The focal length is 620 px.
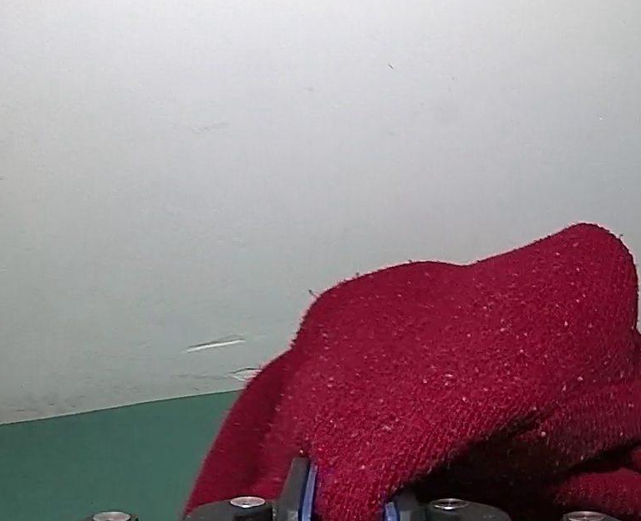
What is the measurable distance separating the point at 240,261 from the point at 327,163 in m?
0.082

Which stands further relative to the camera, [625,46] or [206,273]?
[206,273]

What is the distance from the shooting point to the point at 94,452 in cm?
34.3

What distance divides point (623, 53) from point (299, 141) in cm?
20.1

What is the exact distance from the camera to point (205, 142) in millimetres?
359

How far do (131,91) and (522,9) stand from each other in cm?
22.5

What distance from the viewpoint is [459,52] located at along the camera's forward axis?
337mm

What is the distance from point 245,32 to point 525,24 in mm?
155

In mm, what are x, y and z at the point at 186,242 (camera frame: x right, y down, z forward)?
(-83, -12, 386)

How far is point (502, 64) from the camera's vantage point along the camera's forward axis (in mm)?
339

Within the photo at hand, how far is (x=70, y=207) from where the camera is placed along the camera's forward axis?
14.72 inches

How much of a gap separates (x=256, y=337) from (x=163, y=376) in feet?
0.238

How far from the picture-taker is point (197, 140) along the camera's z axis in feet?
1.175

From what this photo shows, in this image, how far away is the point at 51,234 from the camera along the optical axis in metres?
0.381

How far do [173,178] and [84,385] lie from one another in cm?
17.1

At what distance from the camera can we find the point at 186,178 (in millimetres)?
369

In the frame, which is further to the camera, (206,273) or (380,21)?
(206,273)

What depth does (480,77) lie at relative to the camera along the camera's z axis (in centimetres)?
34.3

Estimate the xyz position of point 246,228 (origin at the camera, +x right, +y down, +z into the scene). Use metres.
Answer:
(-0.045, -0.020, 0.382)

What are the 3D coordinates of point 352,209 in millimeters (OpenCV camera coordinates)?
(19, -31, 378)
